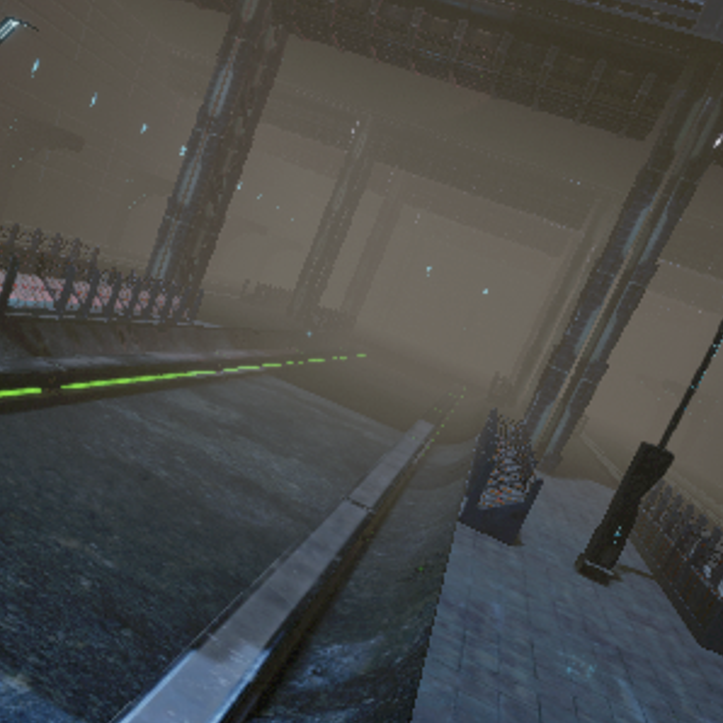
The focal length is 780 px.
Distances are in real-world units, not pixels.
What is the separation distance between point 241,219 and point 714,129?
45.4 m

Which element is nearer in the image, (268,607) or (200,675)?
(200,675)

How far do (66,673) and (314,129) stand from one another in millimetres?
42199

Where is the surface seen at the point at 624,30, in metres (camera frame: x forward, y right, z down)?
(23.59, 6.79, -8.77)

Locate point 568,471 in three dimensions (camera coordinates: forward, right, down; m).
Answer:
(27.54, 6.75, 3.90)

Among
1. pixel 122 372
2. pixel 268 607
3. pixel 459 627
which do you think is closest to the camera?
pixel 268 607

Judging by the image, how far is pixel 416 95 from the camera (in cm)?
3792

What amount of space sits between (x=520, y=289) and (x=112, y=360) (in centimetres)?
6801

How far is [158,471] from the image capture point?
43.9ft

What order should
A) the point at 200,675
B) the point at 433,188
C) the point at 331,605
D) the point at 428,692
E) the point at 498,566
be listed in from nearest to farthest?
1. the point at 200,675
2. the point at 428,692
3. the point at 331,605
4. the point at 498,566
5. the point at 433,188

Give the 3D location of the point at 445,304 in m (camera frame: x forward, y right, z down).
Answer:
(83.40, 7.80, -5.38)

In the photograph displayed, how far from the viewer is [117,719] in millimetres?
5298

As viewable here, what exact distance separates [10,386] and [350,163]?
113ft

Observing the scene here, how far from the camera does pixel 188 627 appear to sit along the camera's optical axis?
27.9 feet

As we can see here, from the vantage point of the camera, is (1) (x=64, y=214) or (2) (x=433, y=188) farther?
(2) (x=433, y=188)

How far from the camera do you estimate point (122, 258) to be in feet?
138

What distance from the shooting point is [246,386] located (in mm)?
25199

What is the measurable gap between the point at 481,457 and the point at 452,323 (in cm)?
6594

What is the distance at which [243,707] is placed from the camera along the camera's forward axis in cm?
710

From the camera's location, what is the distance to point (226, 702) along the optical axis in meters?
6.14

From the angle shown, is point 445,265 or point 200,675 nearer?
point 200,675

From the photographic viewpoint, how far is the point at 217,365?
24483 millimetres

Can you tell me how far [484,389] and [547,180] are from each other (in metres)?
14.9
